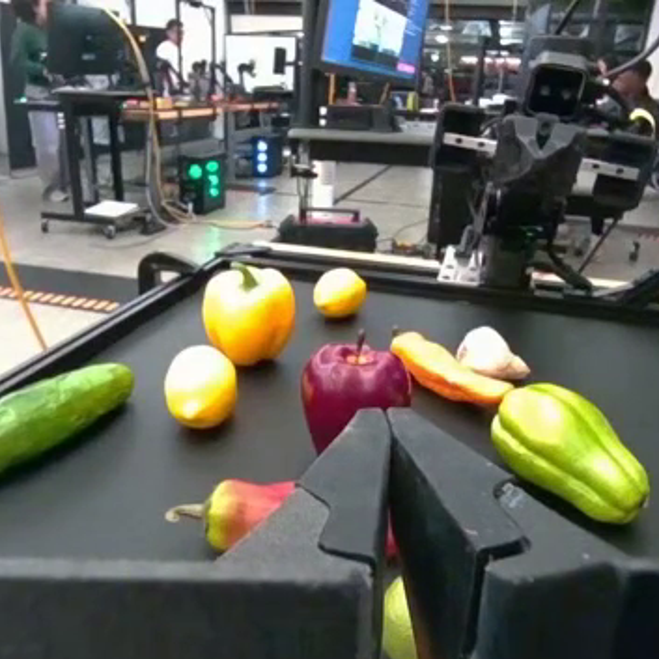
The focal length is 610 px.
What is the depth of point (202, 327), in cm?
62.3
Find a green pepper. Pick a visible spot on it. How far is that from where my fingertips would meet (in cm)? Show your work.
Where the fingertips would meet: pixel (385, 447), depth ~ 11.0 cm
Green pepper: pixel (559, 447), depth ~ 36.5 cm
Ahead = object depth - fingertip depth = 36.5 - 11.0 = 25.5 cm
Right of the fingertips ~ 12.9 cm
Down from the fingertips ~ 4.5 cm
Distance = sqrt(ahead**2 + right**2 + down**2) = sqrt(25.5**2 + 12.9**2 + 4.5**2) = 28.9 cm
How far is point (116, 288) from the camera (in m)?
3.573
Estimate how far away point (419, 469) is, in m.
0.083
